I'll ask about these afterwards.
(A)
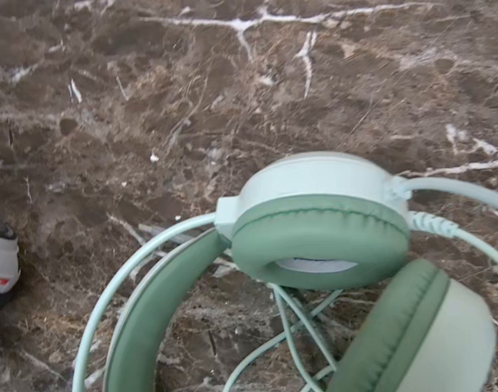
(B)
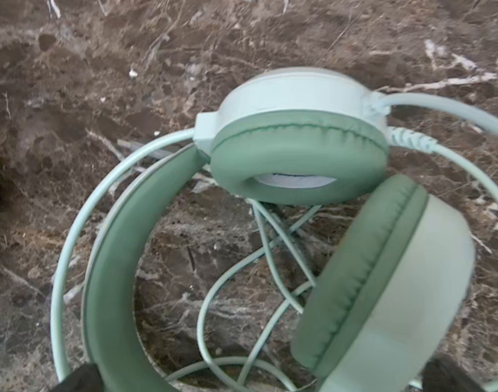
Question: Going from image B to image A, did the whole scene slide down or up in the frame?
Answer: down

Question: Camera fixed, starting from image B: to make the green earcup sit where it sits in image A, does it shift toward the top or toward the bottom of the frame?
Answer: toward the bottom

